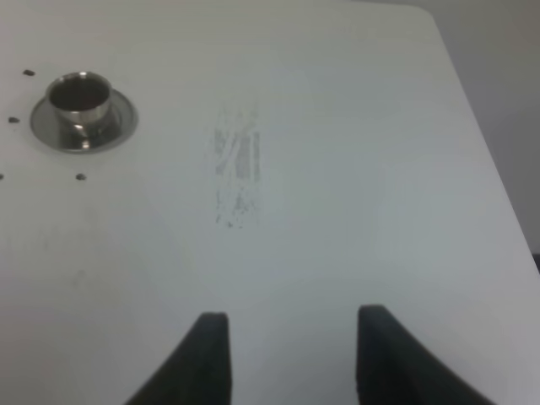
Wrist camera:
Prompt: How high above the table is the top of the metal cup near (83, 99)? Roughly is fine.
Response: 0.04 m

